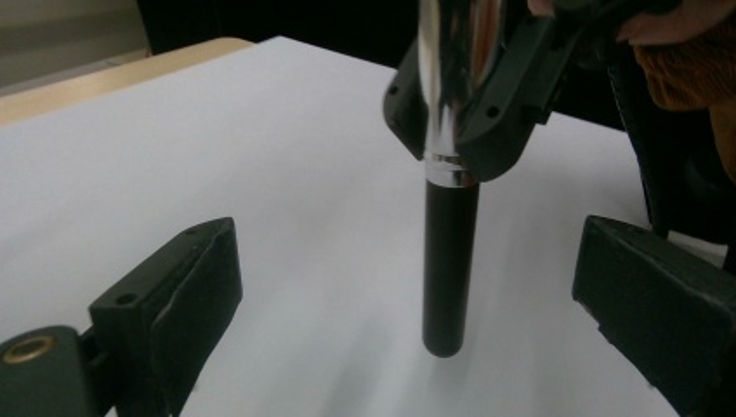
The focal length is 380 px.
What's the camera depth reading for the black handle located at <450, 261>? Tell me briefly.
Around 120mm.
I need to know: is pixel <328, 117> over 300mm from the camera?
Yes
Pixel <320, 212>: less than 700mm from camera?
Yes
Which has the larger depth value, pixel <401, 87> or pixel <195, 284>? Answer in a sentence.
That would be pixel <401, 87>.
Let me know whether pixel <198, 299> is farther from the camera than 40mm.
Yes
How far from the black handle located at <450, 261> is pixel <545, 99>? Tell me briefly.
Looks like 54mm.
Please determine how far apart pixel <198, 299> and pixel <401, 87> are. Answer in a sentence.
They're about 76mm apart.
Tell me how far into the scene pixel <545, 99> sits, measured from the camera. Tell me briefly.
Approximately 97mm.
